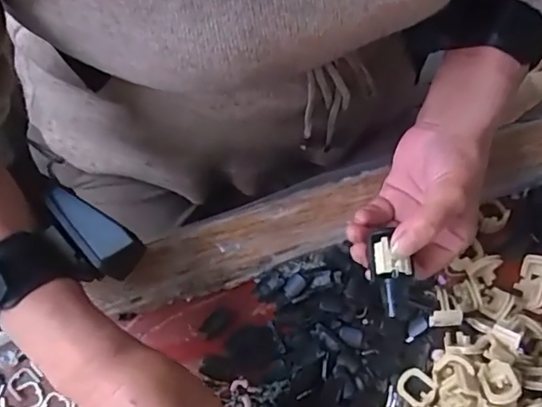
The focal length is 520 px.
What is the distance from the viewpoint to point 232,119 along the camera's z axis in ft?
1.23

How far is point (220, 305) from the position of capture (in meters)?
0.38

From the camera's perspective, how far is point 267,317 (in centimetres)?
37.8

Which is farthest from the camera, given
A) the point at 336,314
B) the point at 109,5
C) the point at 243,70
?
the point at 336,314

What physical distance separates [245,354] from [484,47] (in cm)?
26.7

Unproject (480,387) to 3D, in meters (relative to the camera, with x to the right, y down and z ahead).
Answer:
(0.133, 0.117, 0.332)

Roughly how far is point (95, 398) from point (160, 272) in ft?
0.35

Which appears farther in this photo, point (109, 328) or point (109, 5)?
point (109, 328)

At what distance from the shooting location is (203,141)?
40.0 centimetres

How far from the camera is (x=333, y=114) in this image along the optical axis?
40.6 centimetres

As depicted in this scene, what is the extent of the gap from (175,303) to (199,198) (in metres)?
0.12

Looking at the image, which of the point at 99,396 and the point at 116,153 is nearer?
the point at 99,396

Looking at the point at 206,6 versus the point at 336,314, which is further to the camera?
the point at 336,314

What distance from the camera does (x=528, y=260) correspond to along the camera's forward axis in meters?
0.38

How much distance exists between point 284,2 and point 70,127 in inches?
11.45

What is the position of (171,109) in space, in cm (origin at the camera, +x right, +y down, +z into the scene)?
(-6.9, -6.5, 35.9)

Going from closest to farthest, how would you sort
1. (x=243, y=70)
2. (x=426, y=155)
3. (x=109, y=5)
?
1. (x=109, y=5)
2. (x=243, y=70)
3. (x=426, y=155)

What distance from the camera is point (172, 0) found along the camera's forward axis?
0.23m

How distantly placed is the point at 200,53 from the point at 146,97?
0.11 m

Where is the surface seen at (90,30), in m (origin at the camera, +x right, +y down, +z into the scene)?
(-0.086, -0.083, 0.249)

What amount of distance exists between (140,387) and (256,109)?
0.20 metres

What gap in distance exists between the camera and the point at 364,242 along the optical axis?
32.7 cm

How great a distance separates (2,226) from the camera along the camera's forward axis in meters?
0.30
